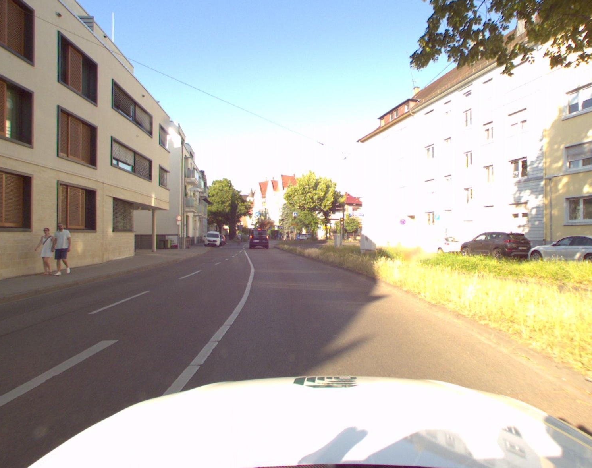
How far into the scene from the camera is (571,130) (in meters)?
20.8

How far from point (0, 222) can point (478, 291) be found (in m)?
14.8

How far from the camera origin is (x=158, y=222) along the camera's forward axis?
3754cm

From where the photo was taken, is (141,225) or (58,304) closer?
(58,304)

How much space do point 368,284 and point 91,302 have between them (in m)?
7.16

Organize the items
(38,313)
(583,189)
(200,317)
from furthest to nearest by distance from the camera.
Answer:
1. (583,189)
2. (38,313)
3. (200,317)

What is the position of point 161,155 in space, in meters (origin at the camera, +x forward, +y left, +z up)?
(29.64, 9.99, 5.79)

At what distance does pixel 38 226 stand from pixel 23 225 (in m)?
0.53

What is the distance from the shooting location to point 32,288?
11.8 metres

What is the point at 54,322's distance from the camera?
7505 mm

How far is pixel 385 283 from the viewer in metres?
10.6

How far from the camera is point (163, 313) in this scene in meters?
7.92

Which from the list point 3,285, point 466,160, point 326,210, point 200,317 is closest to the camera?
point 200,317

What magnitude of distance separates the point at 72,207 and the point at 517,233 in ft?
72.2

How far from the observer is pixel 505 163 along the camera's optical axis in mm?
25551

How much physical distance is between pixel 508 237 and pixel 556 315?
17.0 meters

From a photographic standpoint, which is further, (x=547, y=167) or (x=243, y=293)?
(x=547, y=167)

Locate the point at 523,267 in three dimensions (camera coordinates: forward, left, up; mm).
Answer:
(12465, -7657, -1111)

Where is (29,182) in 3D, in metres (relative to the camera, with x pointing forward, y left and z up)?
(14.68, 9.63, 1.84)

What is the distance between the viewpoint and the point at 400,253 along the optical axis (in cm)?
2077

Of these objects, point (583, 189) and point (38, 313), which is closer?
point (38, 313)

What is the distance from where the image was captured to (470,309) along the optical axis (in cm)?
626

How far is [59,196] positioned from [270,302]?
497 inches
